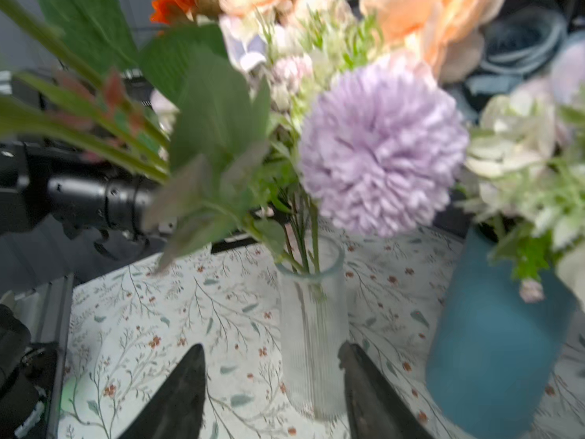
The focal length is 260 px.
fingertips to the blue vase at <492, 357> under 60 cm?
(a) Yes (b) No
(a) Yes
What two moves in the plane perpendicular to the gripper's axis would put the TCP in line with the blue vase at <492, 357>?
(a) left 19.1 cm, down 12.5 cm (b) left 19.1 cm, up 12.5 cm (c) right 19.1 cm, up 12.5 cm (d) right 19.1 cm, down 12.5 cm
(d) right 19.1 cm, down 12.5 cm
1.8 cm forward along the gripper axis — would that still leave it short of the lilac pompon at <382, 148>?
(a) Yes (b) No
(a) Yes
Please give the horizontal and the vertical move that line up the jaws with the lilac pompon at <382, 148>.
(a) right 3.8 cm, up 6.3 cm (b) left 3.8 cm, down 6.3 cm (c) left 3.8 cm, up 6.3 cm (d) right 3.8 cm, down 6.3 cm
(a) right 3.8 cm, up 6.3 cm
